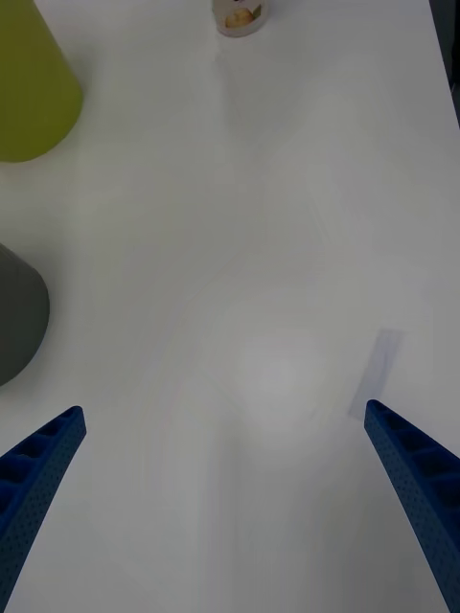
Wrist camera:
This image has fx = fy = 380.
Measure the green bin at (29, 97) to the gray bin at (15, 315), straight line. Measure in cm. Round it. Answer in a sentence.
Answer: A string stretched from the green bin at (29, 97) to the gray bin at (15, 315) would measure 26 cm.
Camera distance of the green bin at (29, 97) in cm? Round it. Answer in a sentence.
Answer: From the viewpoint of this photo, the green bin at (29, 97) is 43 cm away.
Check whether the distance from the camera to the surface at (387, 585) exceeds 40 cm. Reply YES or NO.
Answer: NO
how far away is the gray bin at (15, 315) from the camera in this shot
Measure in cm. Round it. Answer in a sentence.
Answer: The estimated depth of the gray bin at (15, 315) from the camera is 36 cm.
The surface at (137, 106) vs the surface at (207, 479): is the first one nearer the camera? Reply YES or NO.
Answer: NO
